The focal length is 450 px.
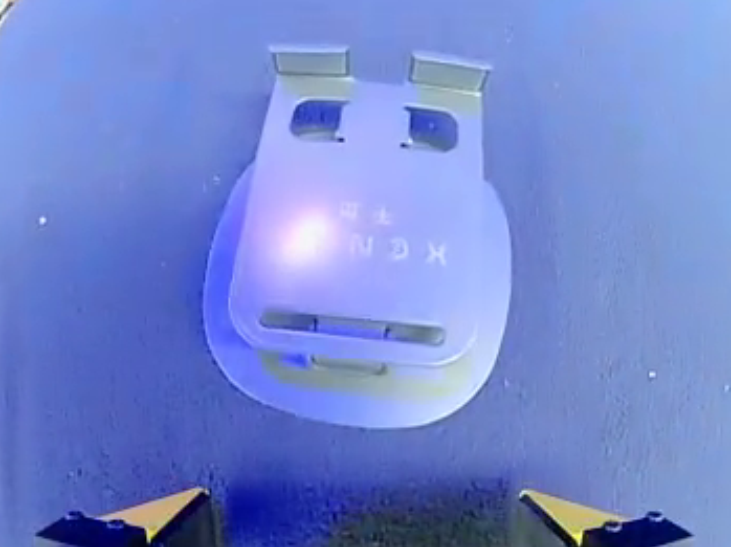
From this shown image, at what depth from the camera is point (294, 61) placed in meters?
0.108

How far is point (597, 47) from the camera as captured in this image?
147 mm

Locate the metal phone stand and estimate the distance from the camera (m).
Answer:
(359, 248), 0.101 m

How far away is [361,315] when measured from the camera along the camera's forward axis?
97 millimetres

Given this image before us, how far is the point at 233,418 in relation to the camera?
0.356 feet

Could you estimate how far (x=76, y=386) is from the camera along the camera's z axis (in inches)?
4.32

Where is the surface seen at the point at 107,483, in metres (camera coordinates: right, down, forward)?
(-0.076, 0.058, 0.102)

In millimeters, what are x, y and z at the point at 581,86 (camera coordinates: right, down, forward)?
(78, -72, 140)

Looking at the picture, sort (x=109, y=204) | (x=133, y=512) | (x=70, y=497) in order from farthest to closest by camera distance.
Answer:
1. (x=109, y=204)
2. (x=70, y=497)
3. (x=133, y=512)

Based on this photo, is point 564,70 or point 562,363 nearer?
point 562,363

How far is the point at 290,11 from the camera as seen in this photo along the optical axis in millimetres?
148

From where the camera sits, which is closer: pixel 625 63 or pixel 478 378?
pixel 478 378

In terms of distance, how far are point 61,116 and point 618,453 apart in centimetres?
22.8

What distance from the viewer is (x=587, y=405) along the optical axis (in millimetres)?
110

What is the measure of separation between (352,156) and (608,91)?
0.108 meters

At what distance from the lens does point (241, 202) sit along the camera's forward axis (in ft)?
0.409

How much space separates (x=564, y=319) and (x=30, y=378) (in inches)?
6.55

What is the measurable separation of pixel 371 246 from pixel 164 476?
0.084 m
